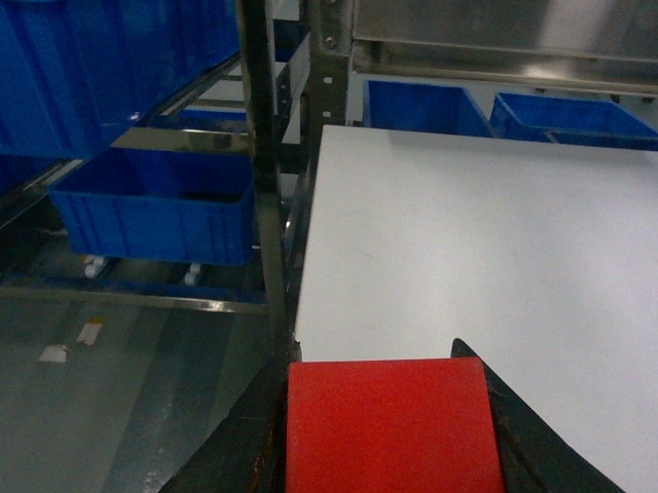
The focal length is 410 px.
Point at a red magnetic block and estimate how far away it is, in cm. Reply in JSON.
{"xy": [377, 426], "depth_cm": 6.7}
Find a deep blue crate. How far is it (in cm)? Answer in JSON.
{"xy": [131, 204], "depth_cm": 87.1}
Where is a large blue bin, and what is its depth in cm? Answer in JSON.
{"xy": [87, 66], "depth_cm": 43.5}
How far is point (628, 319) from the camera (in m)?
0.324
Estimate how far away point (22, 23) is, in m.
0.380
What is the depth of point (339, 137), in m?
0.477
